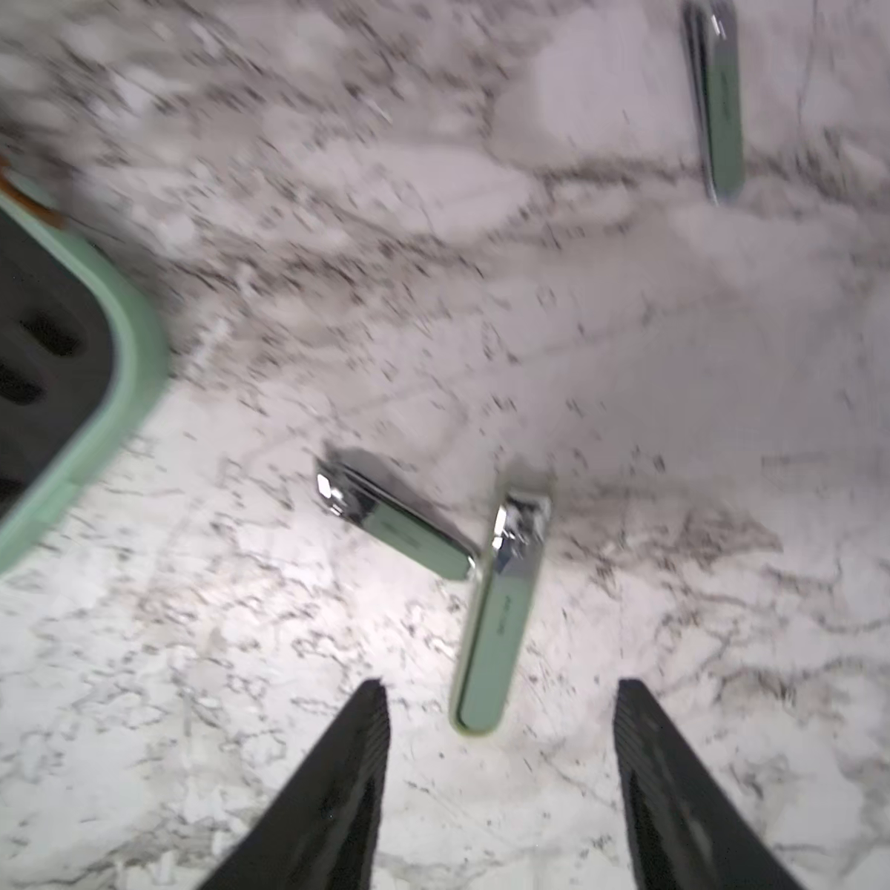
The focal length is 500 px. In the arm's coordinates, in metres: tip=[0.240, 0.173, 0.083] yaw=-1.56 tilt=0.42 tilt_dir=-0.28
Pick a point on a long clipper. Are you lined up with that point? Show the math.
Long clipper: pixel (498, 618)
Going straight down, the gripper lands at: (481, 579)
Error right in the image ≈ 0.005 m
Error up in the image ≈ -0.013 m
Image right, in the arm's axes = (cos(yaw), sin(yaw)) = (cos(-1.56), sin(-1.56)) = (0.011, -1.000)
Image up, in the arm's axes = (-sin(yaw), cos(yaw)) = (1.000, 0.011)
Move = error right × image right + error up × image up = 0.005 × (0.011, -1.000) + (-0.013) × (1.000, 0.011) = (-0.013, -0.005) m
Target = tip + move = (0.240, 0.173) + (-0.013, -0.005) = (0.227, 0.168) m
Distance to move = √((-0.013)² + (-0.005)²) = 0.014 m
Lined up (within 0.02 m)? 0.014 < 0.02, so yes
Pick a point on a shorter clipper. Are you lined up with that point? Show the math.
Shorter clipper: pixel (397, 518)
Going straight down, the gripper lands at: (481, 579)
Error right in the image ≈ -0.028 m
Error up in the image ≈ 0.021 m
Image right, in the arm's axes = (cos(yaw), sin(yaw)) = (cos(-1.56), sin(-1.56)) = (0.011, -1.000)
Image up, in the arm's axes = (-sin(yaw), cos(yaw)) = (1.000, 0.011)
Move = error right × image right + error up × image up = -0.028 × (0.011, -1.000) + 0.021 × (1.000, 0.011) = (0.021, 0.028) m
Target = tip + move = (0.240, 0.173) + (0.021, 0.028) = (0.261, 0.201) m
Distance to move = √(0.021² + 0.028²) = 0.035 m
Lined up (within 0.02 m)? 0.035 ≥ 0.02, so no
